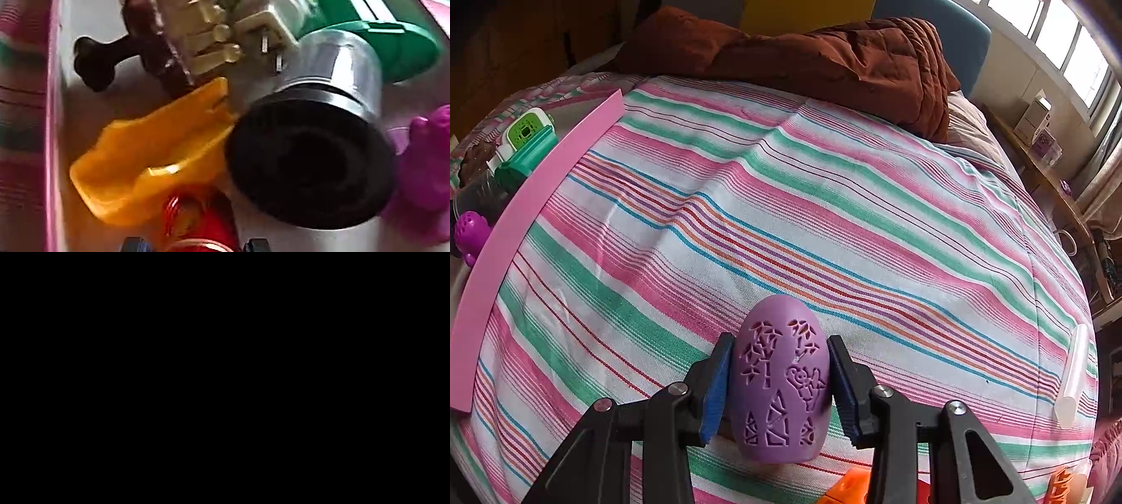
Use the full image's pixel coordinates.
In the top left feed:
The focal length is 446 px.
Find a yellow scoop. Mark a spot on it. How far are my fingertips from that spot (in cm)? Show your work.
Where the fingertips would meet: pixel (192, 249), depth: about 13.1 cm
Yellow scoop: pixel (154, 158), depth: about 14.9 cm
Ahead = object depth - fingertip depth = 14.9 - 13.1 = 1.8 cm
Right of the fingertips: about -1.3 cm
Down from the fingertips: about -2.7 cm
Total distance = sqrt(ahead^2 + right^2 + down^2) = sqrt(1.8^2 + (-1.3)^2 + (-2.7)^2) = 3.5 cm
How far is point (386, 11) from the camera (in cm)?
19.2
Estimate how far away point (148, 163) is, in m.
0.148
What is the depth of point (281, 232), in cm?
16.0
